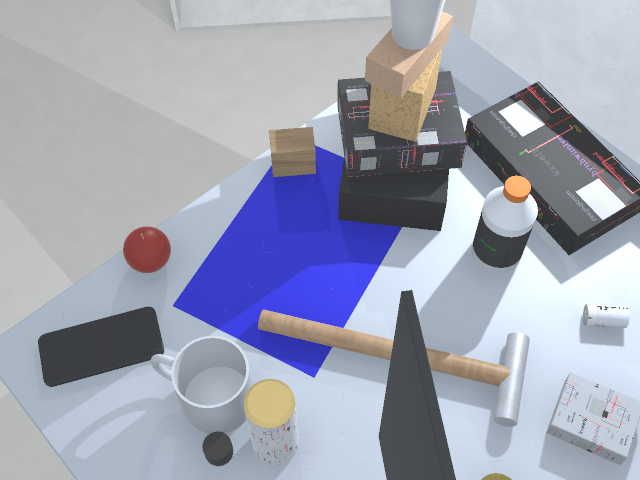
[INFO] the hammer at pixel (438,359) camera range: 1026 millimeters
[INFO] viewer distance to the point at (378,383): 1038 millimeters
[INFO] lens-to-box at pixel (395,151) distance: 1076 millimeters
